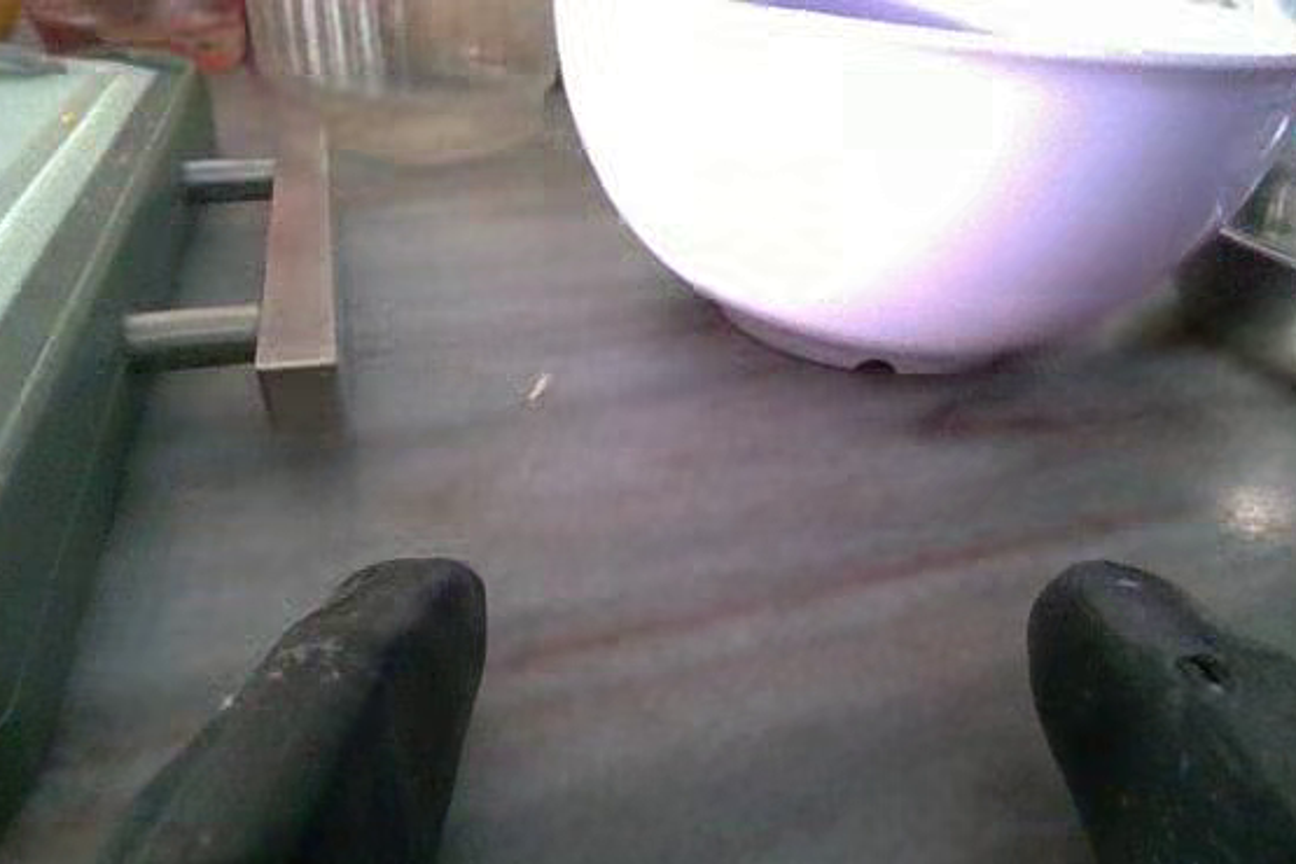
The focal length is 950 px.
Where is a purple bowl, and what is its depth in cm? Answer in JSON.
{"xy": [930, 164], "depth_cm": 13.3}
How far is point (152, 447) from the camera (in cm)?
13.4
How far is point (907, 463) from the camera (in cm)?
15.0
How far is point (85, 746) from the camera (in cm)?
9.2
